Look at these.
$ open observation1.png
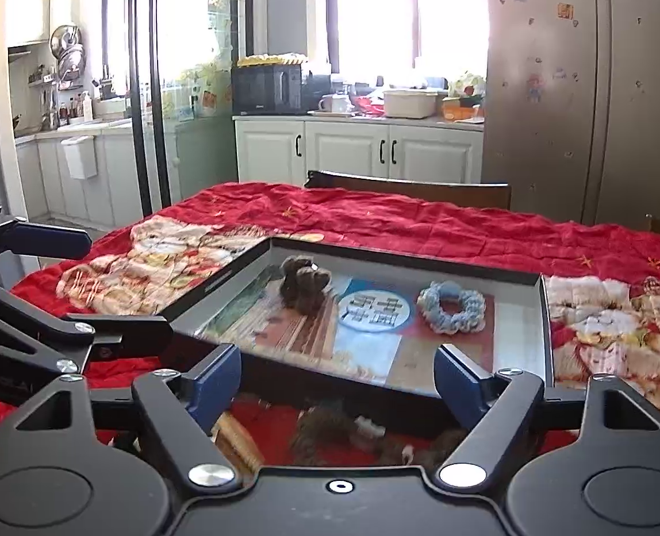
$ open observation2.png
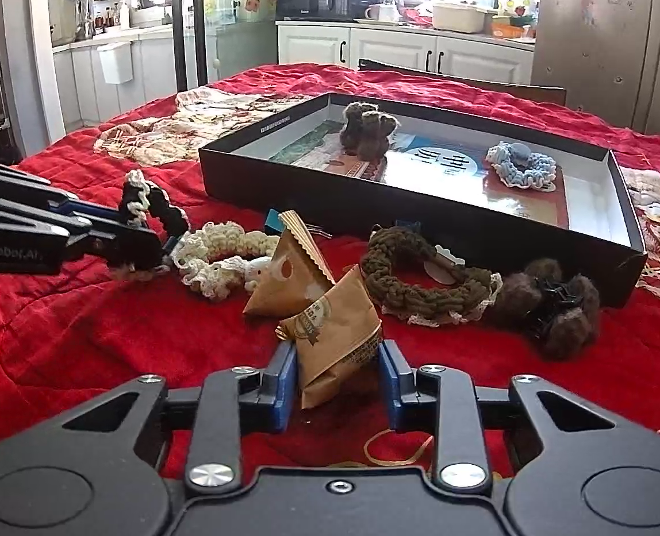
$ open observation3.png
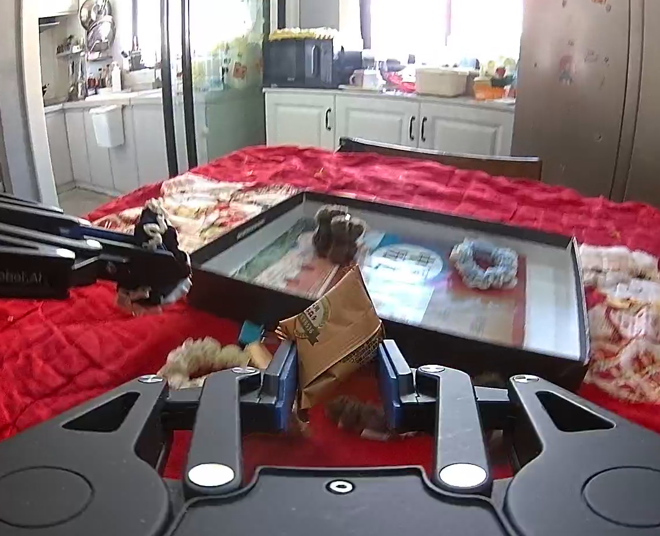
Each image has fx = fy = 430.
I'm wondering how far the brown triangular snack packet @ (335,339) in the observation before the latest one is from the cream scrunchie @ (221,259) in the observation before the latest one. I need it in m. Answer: About 0.131 m
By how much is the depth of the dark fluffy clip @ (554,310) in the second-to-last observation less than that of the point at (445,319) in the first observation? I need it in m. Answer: 0.191 m
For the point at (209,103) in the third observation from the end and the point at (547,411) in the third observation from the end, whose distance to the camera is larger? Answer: The point at (209,103) in the third observation from the end
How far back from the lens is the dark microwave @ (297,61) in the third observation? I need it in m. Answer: About 2.088 m
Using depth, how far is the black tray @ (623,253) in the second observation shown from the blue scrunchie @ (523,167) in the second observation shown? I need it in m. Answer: About 0.176 m
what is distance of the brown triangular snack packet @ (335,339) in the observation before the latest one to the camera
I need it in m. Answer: About 0.140 m
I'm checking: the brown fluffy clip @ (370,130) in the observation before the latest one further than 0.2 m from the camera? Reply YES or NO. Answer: YES
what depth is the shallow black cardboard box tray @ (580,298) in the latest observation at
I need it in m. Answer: About 0.298 m
